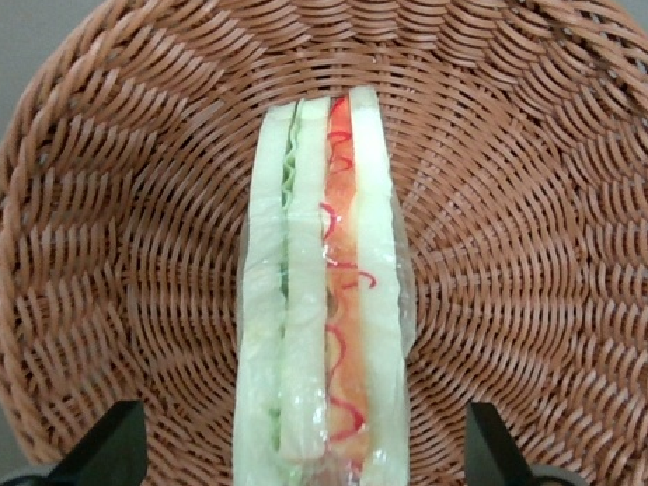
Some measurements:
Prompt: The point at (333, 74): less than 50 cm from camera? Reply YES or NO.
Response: YES.

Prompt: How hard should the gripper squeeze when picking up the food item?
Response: Gently, it's soft and squashable

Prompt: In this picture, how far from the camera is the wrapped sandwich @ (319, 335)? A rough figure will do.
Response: 16 cm.

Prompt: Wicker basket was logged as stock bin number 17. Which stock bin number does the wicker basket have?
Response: 17

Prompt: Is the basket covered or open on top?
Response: Open

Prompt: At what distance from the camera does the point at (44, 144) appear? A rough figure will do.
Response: 20 cm.

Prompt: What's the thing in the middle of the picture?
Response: A sandwich in clear wrap

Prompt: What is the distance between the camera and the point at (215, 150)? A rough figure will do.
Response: 24 cm.

